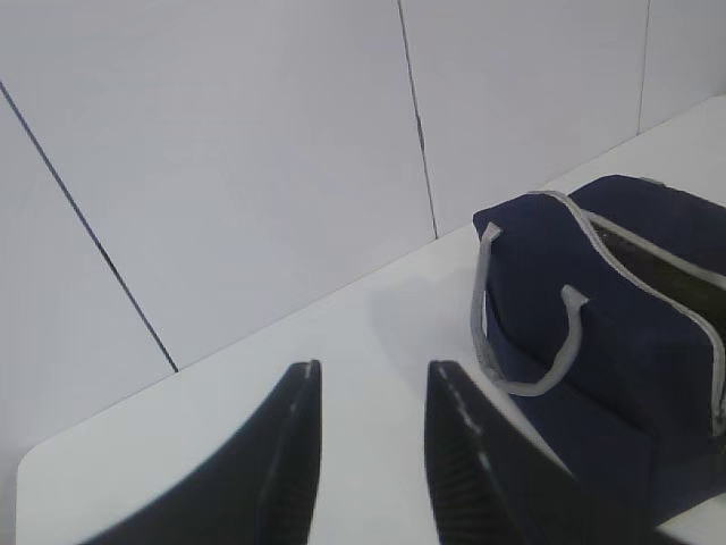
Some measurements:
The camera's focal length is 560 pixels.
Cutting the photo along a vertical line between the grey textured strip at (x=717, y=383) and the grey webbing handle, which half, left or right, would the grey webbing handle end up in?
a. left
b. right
a. left

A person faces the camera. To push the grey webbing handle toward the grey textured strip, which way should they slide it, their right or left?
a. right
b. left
b. left

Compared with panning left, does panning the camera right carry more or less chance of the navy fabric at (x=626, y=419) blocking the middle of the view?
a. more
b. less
a. more

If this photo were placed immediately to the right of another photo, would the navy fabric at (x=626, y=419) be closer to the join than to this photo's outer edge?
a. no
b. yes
a. no

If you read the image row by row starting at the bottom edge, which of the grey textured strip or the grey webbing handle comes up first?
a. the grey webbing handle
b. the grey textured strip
b. the grey textured strip

